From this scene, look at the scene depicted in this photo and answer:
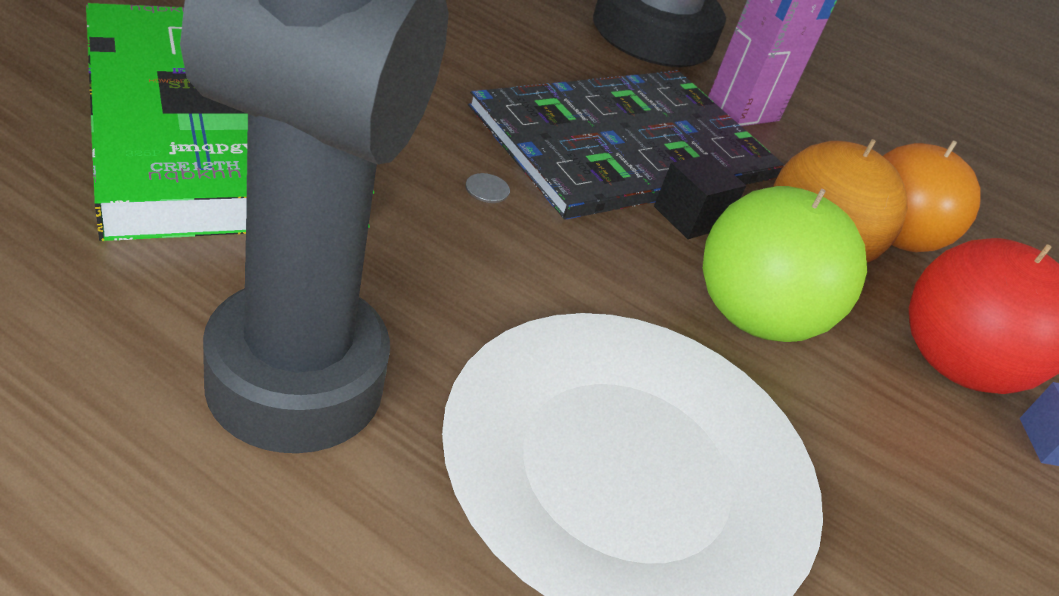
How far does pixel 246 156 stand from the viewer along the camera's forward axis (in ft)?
1.496

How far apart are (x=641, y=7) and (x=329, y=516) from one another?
0.475 m

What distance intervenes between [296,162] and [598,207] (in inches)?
10.62

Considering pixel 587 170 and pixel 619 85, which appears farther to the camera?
pixel 619 85

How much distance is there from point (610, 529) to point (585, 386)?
0.076 metres

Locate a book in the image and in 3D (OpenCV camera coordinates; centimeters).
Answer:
(615, 138), at (5.5, -10.3, 57.6)

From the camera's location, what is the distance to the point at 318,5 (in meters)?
0.245

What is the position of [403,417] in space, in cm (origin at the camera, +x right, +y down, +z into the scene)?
(-5.4, 5.1, 38.7)

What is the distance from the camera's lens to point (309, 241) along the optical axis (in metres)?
0.303

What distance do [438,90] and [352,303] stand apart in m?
0.285

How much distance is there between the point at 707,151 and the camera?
1.936ft

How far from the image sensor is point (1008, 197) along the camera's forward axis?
661 mm

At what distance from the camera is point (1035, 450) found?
462mm

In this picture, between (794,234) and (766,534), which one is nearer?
(766,534)

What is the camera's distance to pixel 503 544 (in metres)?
0.335

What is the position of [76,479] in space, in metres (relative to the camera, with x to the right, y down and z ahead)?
(-0.167, 0.067, 0.331)

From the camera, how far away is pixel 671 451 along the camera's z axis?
401mm

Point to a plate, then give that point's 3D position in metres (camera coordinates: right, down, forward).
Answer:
[628,464], at (0.043, 0.072, 0.390)
